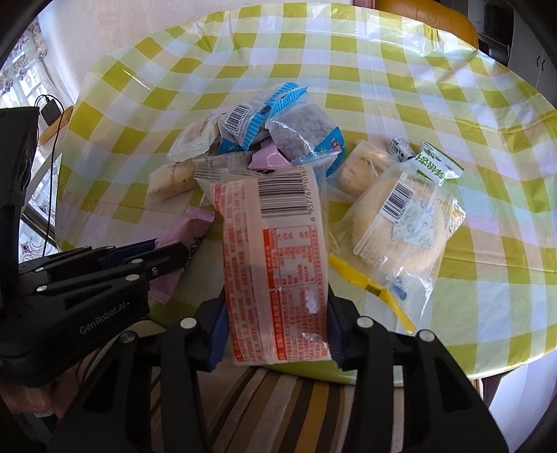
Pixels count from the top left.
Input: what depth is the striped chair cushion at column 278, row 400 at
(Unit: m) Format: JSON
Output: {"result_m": 0.098}
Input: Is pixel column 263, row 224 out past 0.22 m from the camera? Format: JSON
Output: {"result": false}
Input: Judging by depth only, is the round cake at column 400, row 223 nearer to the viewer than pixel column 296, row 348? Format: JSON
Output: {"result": false}
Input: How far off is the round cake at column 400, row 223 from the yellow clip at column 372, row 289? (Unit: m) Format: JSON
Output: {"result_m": 0.046}
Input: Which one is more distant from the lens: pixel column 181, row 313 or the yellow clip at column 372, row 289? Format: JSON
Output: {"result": "pixel column 181, row 313"}
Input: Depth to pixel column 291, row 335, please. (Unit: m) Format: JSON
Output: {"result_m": 0.092}
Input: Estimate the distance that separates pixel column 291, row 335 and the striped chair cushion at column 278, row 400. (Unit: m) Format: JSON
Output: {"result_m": 0.053}
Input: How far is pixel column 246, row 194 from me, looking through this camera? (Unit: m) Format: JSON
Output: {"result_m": 0.100}
